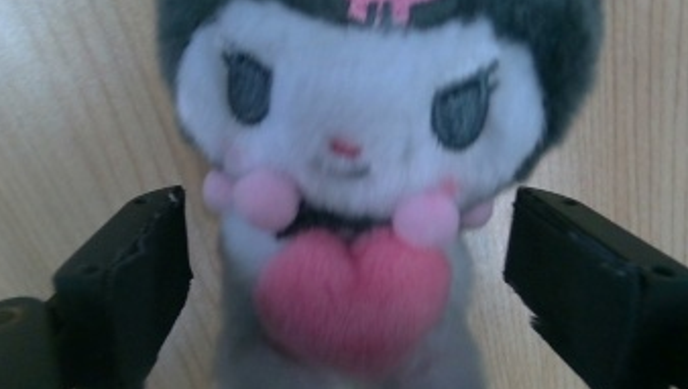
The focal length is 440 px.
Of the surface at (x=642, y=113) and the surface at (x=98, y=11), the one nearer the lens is the surface at (x=98, y=11).
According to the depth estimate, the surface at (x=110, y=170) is 10.6 centimetres from the camera.
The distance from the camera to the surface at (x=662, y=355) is 6.9 centimetres.
